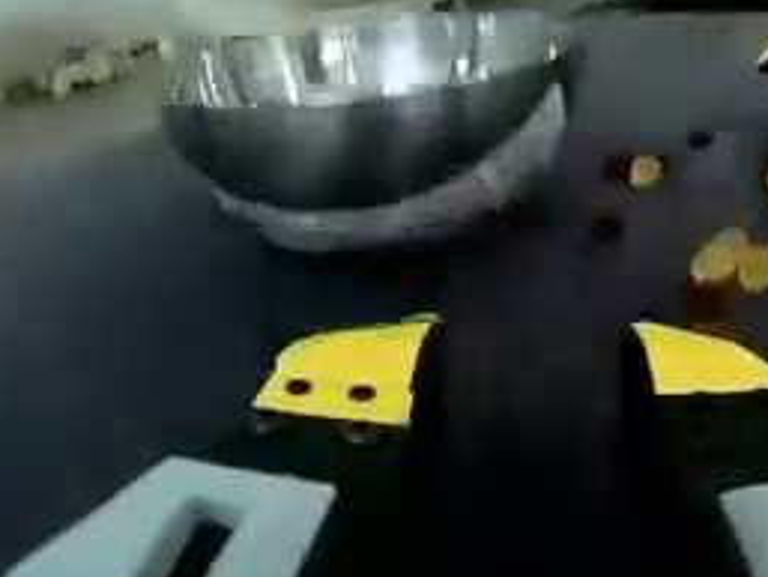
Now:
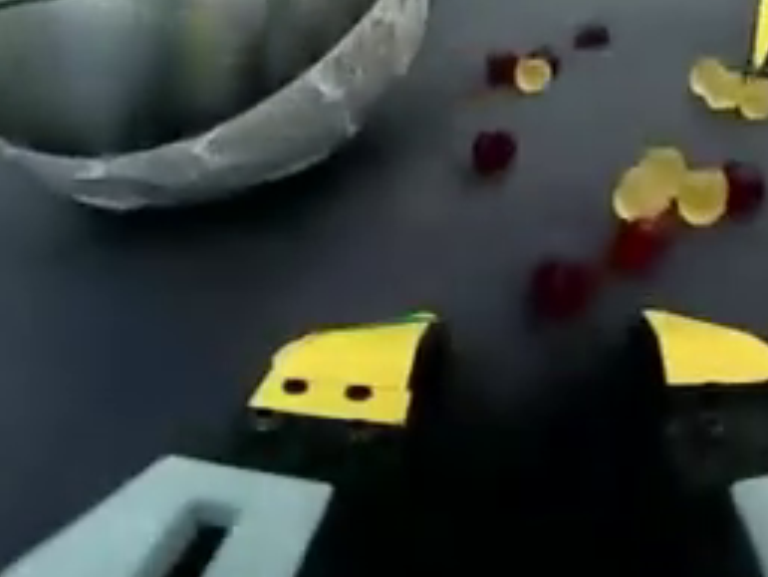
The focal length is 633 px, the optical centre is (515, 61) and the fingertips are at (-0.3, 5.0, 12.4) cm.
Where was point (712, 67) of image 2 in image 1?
out of view
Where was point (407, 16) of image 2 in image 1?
[550, 129]
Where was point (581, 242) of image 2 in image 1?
[668, 302]
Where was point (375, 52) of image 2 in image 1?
[525, 153]
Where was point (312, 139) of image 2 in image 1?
[470, 211]
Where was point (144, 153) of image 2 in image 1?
[342, 214]
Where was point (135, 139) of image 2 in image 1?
[337, 203]
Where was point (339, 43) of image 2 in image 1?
[499, 148]
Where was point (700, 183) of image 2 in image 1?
[757, 255]
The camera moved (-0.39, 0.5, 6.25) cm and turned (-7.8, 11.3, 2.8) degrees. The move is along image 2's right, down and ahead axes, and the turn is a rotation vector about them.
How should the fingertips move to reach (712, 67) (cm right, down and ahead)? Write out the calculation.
In image 1: out of view, so can't triangulate
Depth ≈ 24.1 cm
Right of the camera ≈ 7.8 cm
Down from the camera ≈ 0.2 cm
Offset = (right, down, depth) − fingertips = (7.8, 0.2, 24.1) − (-0.3, 5.0, 12.4) = (8.1, -4.8, 11.7) cm
Between the fingers? no
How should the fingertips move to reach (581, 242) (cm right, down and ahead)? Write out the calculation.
In image 1: (668, 302)
Lens distortion: too large to triangulate
Depth ≈ 15.8 cm
Right of the camera = (x − centre x) × depth / focal length = (581 − 515) × 15.8 / 633 = 1.6 cm
Down from the camera = (y − centre y) × depth / focal length = (242 − 61) × 15.8 / 633 = 4.5 cm
Offset = (right, down, depth) − fingertips = (1.6, 4.5, 15.8) − (-0.3, 5.0, 12.4) = (1.9, -0.5, 3.4) cm
Between the fingers? no
